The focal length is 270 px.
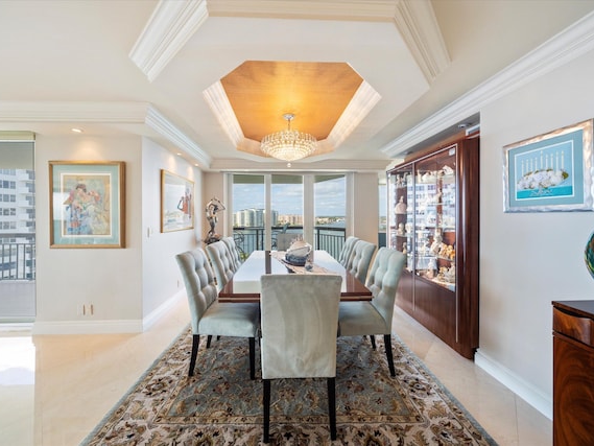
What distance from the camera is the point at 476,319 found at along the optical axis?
2.50 meters

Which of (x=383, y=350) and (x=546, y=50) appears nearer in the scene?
(x=546, y=50)

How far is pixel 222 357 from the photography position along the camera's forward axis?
7.97ft

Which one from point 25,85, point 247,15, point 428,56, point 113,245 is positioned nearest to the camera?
point 247,15

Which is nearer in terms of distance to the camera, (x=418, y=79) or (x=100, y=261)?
(x=418, y=79)

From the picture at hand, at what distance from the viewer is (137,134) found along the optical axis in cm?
296

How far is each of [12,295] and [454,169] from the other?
5.42 meters

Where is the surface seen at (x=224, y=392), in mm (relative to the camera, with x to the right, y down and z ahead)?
(-541, 1259, 1959)

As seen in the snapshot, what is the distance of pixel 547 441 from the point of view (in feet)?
5.33

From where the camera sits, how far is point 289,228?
5.76m

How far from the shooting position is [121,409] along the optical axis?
1.76 m

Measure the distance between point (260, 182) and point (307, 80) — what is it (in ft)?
11.4

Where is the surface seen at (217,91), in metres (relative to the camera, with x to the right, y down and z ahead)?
(-0.74, -1.22, 2.44)

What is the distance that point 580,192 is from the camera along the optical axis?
5.46 feet

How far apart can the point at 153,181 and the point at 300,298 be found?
273 cm

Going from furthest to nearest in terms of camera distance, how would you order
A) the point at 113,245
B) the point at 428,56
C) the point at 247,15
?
the point at 113,245
the point at 428,56
the point at 247,15

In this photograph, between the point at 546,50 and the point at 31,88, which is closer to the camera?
the point at 546,50

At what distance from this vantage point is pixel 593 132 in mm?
1600

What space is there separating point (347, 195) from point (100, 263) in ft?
14.5

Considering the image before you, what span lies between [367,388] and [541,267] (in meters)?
1.49

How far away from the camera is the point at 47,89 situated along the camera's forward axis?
88.1 inches

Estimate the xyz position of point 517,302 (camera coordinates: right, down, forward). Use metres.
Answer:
(1.68, 0.61, 2.11)

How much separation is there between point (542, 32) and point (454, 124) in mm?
1200
